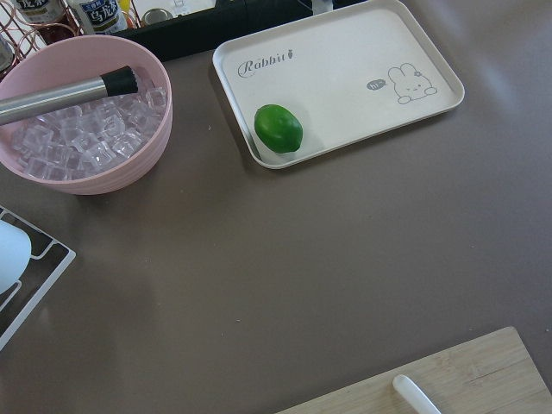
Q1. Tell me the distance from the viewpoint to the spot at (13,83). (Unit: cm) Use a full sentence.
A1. The spot at (13,83) lies at roughly 45.9 cm from the camera.

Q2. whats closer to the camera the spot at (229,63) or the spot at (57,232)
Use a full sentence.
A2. In the comparison between the spot at (229,63) and the spot at (57,232), the closer to the camera is the spot at (57,232).

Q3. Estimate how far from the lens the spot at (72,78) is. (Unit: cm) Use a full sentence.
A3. The z-distance from the camera to the spot at (72,78) is 49.8 cm.

